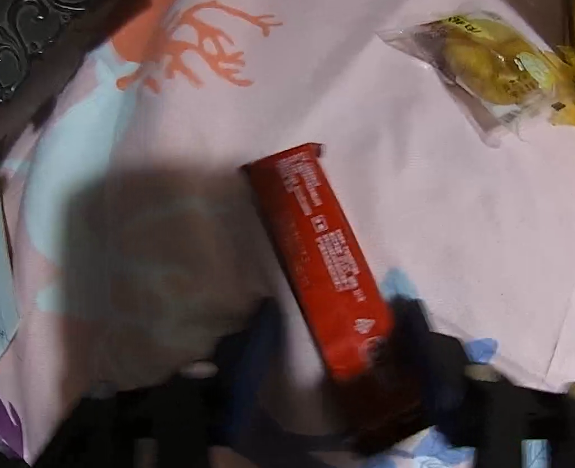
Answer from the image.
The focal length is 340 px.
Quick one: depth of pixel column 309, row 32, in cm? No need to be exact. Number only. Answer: 18
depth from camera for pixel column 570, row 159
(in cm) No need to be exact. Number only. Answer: 13
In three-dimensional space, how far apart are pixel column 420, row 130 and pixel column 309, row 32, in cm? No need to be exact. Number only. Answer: 9
